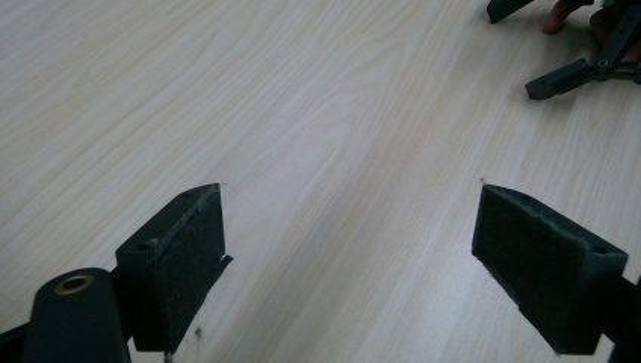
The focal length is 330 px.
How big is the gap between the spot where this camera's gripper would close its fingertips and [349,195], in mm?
112

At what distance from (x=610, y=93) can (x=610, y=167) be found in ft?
0.26

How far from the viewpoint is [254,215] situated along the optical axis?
21.4cm

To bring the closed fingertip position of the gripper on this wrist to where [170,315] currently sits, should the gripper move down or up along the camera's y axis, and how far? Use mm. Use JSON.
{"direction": "down", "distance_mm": 20}

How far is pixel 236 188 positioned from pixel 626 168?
0.973 feet

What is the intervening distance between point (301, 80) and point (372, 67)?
0.06 m

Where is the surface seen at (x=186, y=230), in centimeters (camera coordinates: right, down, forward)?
(-3.1, 1.1, 7.5)

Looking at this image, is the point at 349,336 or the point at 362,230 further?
the point at 362,230

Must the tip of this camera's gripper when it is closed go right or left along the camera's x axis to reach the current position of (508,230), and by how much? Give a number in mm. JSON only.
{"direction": "right", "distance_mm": 38}

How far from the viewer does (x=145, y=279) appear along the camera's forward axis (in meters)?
0.06

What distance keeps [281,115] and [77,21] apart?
0.20 m

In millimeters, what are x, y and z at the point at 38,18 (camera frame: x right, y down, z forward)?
(-235, -136, 272)

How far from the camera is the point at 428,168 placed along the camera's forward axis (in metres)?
0.24

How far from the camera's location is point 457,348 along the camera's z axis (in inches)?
7.51

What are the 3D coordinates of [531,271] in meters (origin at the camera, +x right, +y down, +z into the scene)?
(0.049, 0.021, 0.076)

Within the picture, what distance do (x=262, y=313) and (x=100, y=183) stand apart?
137 millimetres

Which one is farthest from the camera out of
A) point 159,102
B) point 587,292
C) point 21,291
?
point 159,102

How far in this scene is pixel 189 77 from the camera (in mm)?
257

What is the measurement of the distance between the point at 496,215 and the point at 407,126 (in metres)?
0.18

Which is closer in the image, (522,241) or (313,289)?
(522,241)

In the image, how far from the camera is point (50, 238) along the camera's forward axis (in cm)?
19.9

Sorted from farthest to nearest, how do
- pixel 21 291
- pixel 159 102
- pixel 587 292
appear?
pixel 159 102 → pixel 21 291 → pixel 587 292

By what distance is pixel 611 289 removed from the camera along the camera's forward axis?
0.06 meters

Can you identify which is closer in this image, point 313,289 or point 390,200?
point 313,289

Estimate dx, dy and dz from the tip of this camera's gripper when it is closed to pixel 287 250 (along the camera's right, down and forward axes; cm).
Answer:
(-3.0, 3.6, 9.3)

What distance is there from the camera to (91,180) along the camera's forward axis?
0.22m

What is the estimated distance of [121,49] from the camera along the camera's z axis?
0.867ft
